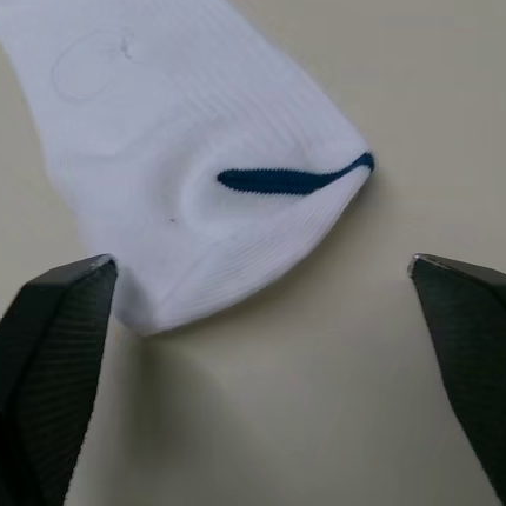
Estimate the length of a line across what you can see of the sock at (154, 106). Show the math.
Physical size ≈ 7.9 cm
Edges: (45, 159), (275, 48)
Apparent size = √((275 - 45)² + (159 - 48)²) = 255 px
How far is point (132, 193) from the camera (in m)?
0.121
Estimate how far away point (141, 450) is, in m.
0.094
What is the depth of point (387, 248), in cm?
10.8
